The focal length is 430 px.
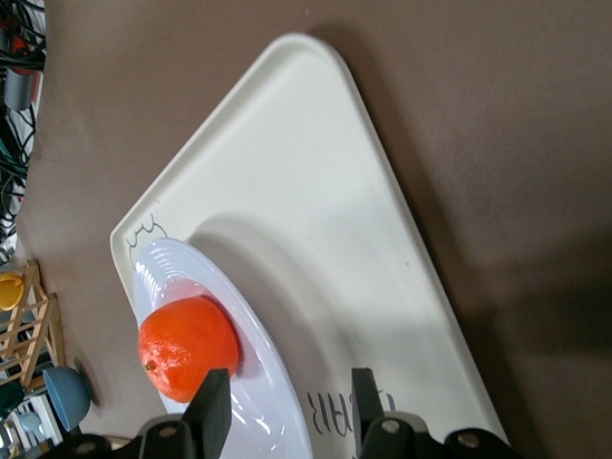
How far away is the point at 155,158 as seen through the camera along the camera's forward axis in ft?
1.18

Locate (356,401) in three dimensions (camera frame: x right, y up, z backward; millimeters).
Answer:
(16, -53, -133)

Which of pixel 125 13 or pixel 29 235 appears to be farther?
pixel 29 235

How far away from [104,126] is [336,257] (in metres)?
0.31

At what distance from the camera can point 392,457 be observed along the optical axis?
99 mm

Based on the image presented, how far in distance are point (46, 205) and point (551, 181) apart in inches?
29.90

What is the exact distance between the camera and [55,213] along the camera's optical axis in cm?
68.0

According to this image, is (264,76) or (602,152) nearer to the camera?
(602,152)

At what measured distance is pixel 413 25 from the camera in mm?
163

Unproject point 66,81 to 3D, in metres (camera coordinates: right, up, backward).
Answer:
(-0.260, 0.160, -0.472)

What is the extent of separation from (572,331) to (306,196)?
13.5cm

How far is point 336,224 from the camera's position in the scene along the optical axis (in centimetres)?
21.8

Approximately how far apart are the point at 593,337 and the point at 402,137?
102mm

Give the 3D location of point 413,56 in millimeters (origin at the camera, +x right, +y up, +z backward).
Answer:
(42, 68, -167)

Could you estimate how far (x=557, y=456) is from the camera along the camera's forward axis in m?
0.17

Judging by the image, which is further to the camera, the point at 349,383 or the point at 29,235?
the point at 29,235

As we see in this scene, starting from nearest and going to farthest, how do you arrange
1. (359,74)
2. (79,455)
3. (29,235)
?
(79,455), (359,74), (29,235)

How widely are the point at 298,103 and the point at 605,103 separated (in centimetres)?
12.9

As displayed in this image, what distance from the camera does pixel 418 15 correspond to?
0.525 ft

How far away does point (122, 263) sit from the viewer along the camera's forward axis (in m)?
0.47

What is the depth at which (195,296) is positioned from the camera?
0.32 m

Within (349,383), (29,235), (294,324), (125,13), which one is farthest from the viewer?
(29,235)

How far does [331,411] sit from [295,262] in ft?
0.32
